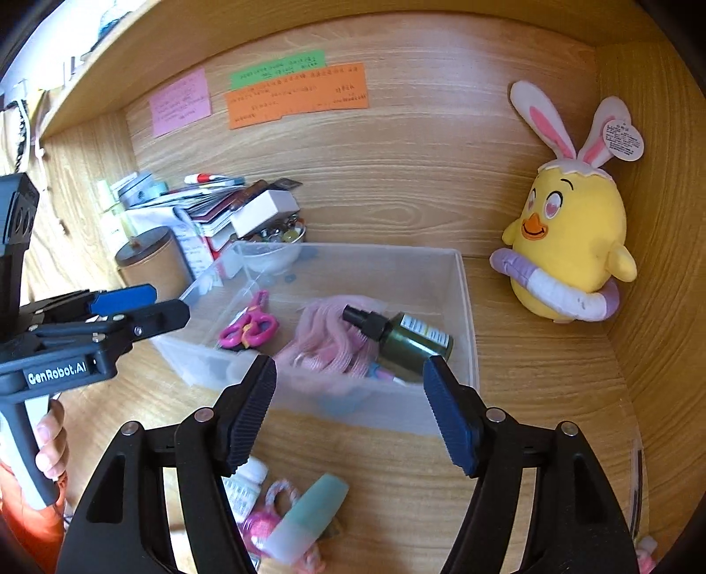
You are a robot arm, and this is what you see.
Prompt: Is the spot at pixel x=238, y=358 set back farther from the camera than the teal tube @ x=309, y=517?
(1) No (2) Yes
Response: 2

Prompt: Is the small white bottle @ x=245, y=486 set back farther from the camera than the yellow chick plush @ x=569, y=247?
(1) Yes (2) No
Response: 2

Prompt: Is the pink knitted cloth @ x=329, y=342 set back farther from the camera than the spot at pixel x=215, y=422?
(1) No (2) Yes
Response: 2

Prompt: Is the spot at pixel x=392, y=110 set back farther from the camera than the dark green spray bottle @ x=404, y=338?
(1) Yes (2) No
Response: 1

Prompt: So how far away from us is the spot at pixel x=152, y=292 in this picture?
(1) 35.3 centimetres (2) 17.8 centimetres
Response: 2

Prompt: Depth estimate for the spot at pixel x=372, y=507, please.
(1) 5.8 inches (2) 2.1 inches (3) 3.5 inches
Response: 1

